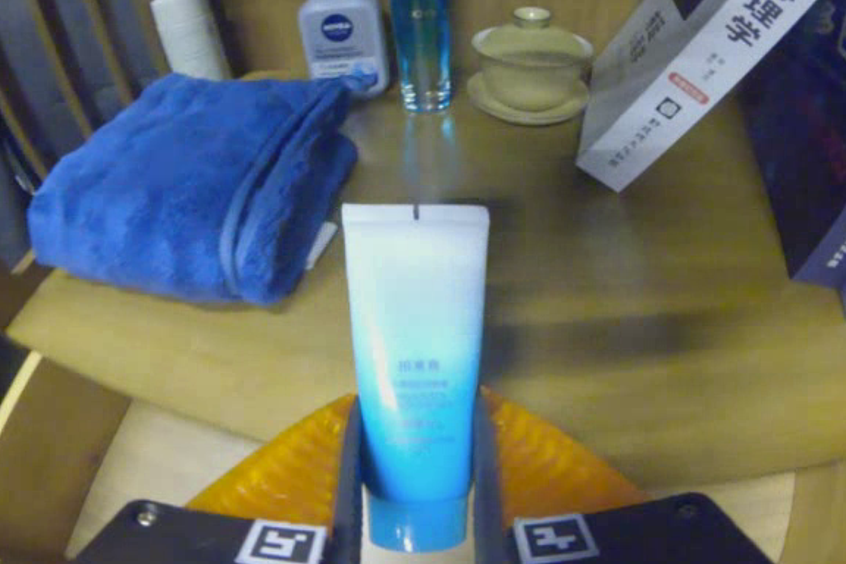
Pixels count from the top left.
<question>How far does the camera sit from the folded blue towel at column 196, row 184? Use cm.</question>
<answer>20.0 centimetres</answer>
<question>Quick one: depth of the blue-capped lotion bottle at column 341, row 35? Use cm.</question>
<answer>31.5 centimetres</answer>
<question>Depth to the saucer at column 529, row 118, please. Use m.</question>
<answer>0.302 metres</answer>
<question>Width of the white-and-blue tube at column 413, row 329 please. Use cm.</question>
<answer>3.2 centimetres</answer>
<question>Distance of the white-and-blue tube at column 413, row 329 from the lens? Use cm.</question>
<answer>12.2 centimetres</answer>
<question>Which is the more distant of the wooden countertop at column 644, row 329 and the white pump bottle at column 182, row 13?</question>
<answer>the white pump bottle</answer>
